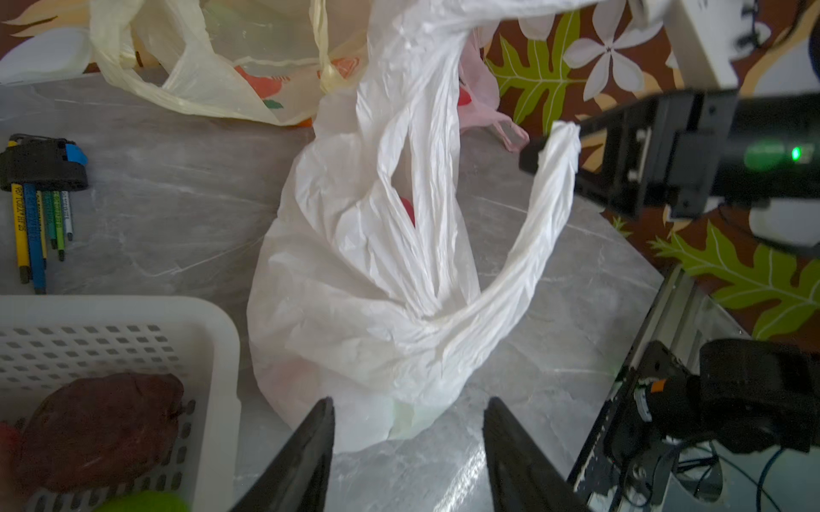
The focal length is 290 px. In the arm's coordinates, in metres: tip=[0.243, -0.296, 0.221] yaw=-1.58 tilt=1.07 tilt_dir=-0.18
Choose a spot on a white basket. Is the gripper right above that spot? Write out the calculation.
White basket: pixel (66, 338)
Where the gripper would land: (351, 435)
Error right in the picture ≈ -0.180 m
Error up in the picture ≈ 0.046 m
Picture right, in the arm's axes = (cos(yaw), sin(yaw)) = (cos(-1.58), sin(-1.58)) = (-0.009, -1.000)
Picture up, in the arm's axes = (-sin(yaw), cos(yaw)) = (1.000, -0.009)
Move = error right × picture right + error up × picture up = -0.180 × (-0.009, -1.000) + 0.046 × (1.000, -0.009) = (0.048, 0.180) m
Goal = tip + move = (0.243, -0.296) + (0.048, 0.180) = (0.291, -0.116) m
Distance to move = √(0.048² + 0.180²) = 0.186 m
Lined up (within 0.02 m)? 0.186 ≥ 0.02, so no
